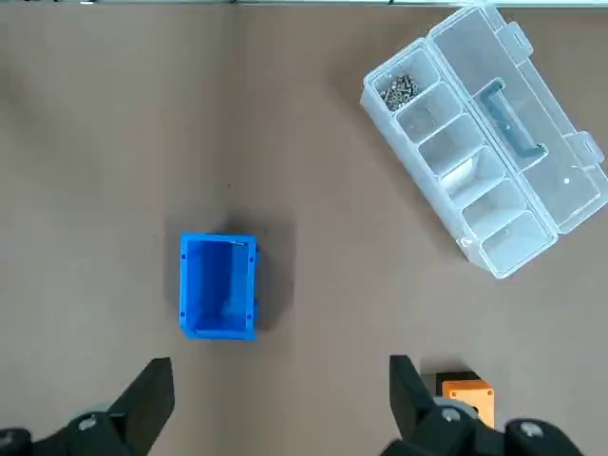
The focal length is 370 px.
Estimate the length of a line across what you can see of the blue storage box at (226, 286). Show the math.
Real size: about 11.1 cm
Edges: (181, 286), (254, 287)
Size in pixels = sqrt((254 - 181)^2 + (287 - 286)^2) = 73 px
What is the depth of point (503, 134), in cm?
56.3
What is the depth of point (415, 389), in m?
0.11
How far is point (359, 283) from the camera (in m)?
0.63
